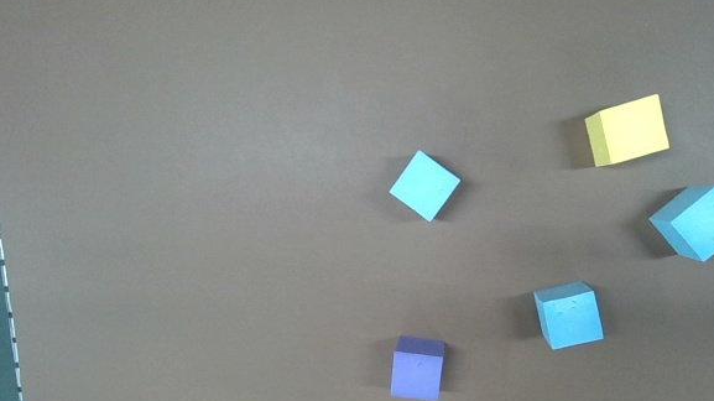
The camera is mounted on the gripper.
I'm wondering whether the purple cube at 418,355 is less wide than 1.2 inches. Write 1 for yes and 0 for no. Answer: 0
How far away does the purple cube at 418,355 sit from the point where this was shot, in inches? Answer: 23.2 inches or so.
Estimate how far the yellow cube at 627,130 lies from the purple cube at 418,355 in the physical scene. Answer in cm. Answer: Roughly 35.0 centimetres.
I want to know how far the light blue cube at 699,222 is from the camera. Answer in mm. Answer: Estimated at 528 millimetres.
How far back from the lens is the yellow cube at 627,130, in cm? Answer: It's 52.0 centimetres away.
